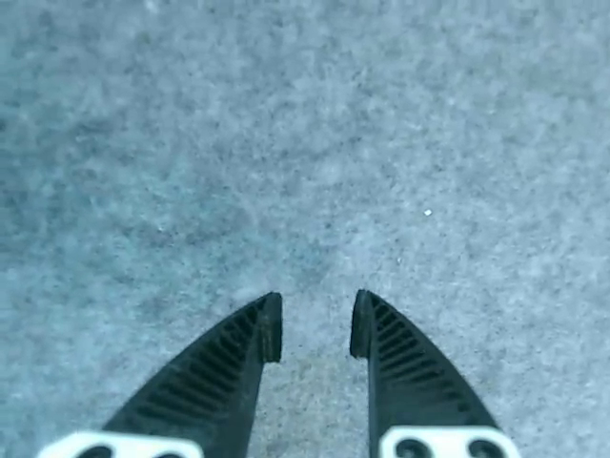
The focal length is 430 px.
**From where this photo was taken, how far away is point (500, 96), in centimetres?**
13.2

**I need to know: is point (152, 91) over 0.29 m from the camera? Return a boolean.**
False

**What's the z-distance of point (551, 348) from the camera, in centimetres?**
15.2

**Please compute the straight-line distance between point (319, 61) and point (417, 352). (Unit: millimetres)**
84

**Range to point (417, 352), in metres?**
0.098

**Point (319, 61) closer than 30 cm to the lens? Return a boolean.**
True

